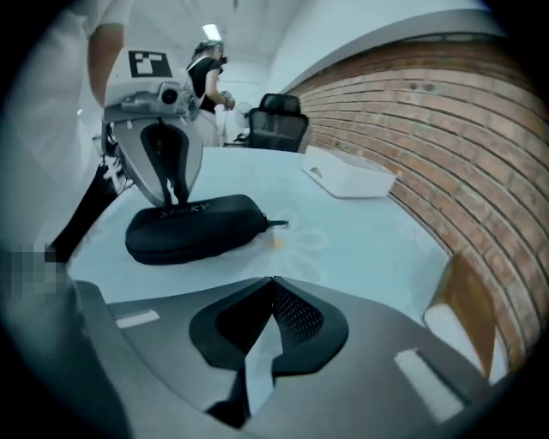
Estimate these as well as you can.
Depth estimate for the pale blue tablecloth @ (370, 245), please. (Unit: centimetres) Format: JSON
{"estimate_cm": 18.1}
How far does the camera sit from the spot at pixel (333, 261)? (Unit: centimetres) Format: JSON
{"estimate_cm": 15.3}
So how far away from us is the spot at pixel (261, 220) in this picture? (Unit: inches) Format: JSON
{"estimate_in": 5.9}
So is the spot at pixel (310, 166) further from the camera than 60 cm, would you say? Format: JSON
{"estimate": false}
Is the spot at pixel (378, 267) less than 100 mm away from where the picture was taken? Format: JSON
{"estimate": false}
